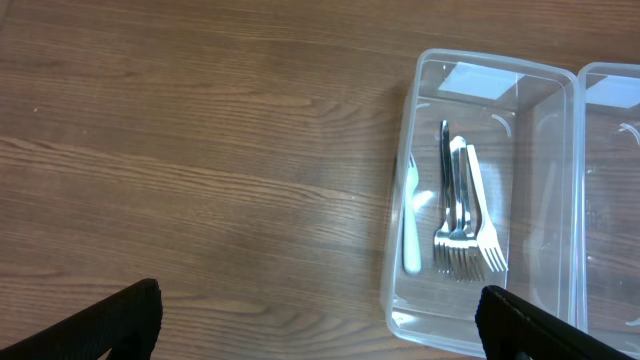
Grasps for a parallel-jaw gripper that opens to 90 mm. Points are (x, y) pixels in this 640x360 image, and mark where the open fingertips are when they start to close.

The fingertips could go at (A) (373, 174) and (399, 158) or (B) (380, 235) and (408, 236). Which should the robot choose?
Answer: B

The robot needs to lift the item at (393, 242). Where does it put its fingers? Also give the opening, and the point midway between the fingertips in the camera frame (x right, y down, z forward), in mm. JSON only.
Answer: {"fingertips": [[383, 234], [405, 237]], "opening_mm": 29, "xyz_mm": [93, 70, 418]}

